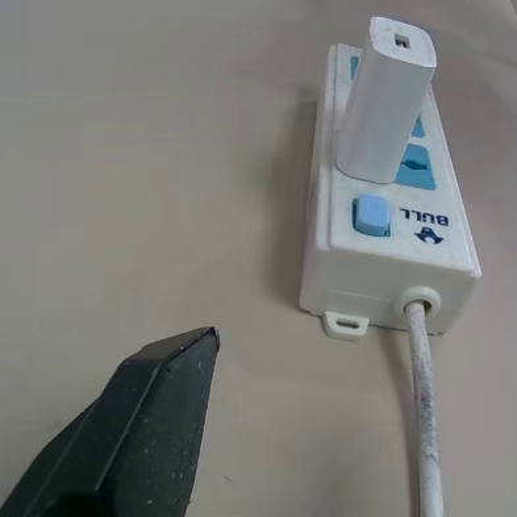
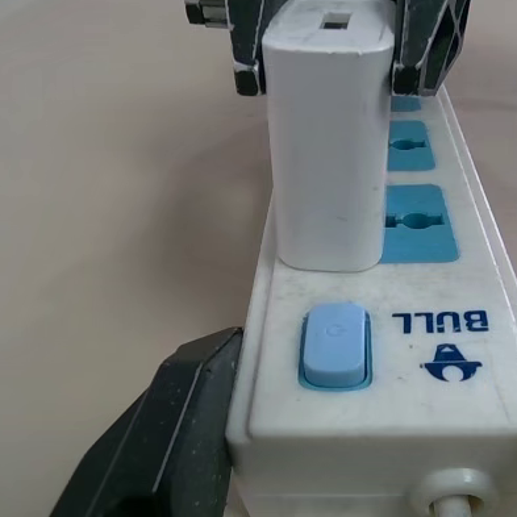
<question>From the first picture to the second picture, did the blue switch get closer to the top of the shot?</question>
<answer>no</answer>
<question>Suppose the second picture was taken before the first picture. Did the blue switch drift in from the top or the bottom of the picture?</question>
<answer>the bottom</answer>
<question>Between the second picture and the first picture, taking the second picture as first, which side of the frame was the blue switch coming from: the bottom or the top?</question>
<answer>the bottom</answer>
